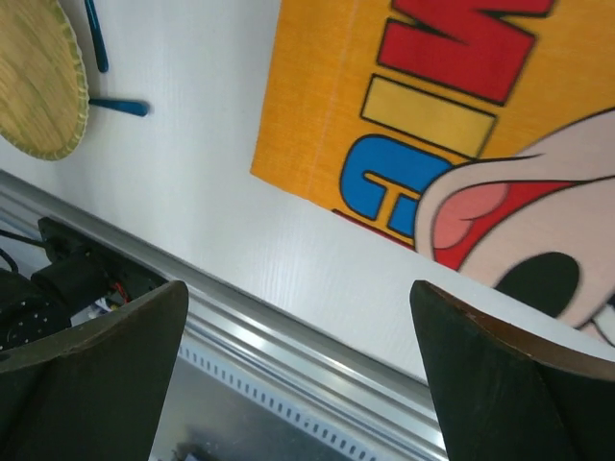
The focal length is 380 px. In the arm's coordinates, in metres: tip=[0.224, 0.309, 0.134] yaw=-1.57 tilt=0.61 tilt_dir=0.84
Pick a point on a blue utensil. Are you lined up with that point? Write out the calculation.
Blue utensil: at (92, 18)
Spot straight below the gripper: (382, 191)
Offset right in the image ≈ -0.240 m
Offset up in the image ≈ 0.099 m
Image right, in the arm's axes = (cos(yaw), sin(yaw)) = (cos(-1.57), sin(-1.57)) = (0.001, -1.000)
Image up, in the arm's axes = (-sin(yaw), cos(yaw)) = (1.000, 0.001)
Move = offset right · image right + offset up · image up = -0.240 · (0.001, -1.000) + 0.099 · (1.000, 0.001) = (0.099, 0.240) m
Target = tip + move = (0.224, 0.309) + (0.099, 0.240) = (0.323, 0.549) m
Distance to move = √(0.099² + 0.240²) = 0.260 m
Lined up (within 0.02 m)? 0.260 ≥ 0.02, so no
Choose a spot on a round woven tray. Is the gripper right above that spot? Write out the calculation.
Round woven tray: at (43, 85)
Spot straight below the gripper: (382, 191)
Offset right in the image ≈ -0.321 m
Offset up in the image ≈ 0.046 m
Image right, in the arm's axes = (cos(yaw), sin(yaw)) = (cos(-1.57), sin(-1.57)) = (0.001, -1.000)
Image up, in the arm's axes = (-sin(yaw), cos(yaw)) = (1.000, 0.001)
Move = offset right · image right + offset up · image up = -0.321 · (0.001, -1.000) + 0.046 · (1.000, 0.001) = (0.046, 0.321) m
Target = tip + move = (0.224, 0.309) + (0.046, 0.321) = (0.270, 0.630) m
Distance to move = √(0.046² + 0.321²) = 0.324 m
Lined up (within 0.02 m)? 0.324 ≥ 0.02, so no
